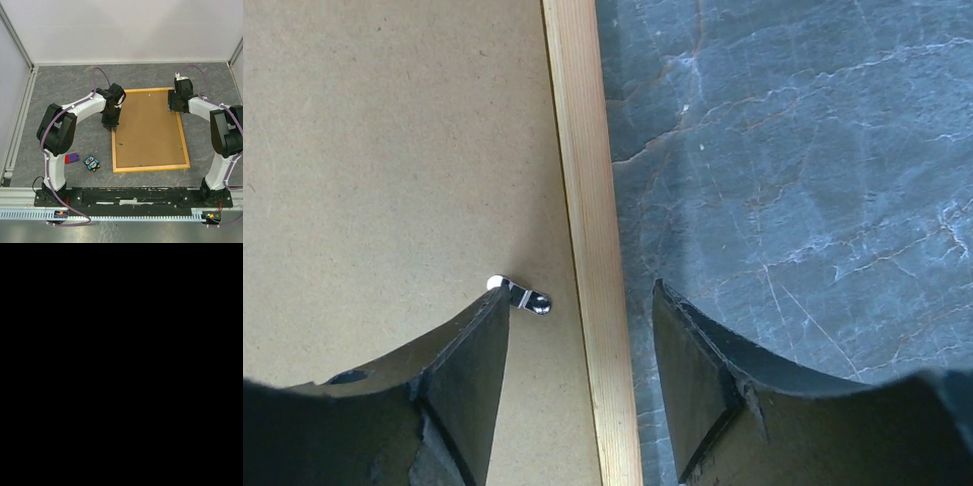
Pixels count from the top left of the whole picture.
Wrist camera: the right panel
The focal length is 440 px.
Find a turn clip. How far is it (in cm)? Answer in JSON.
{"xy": [526, 297], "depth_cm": 16.2}
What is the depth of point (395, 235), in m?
0.157
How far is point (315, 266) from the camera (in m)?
0.160
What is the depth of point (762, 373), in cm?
7.5
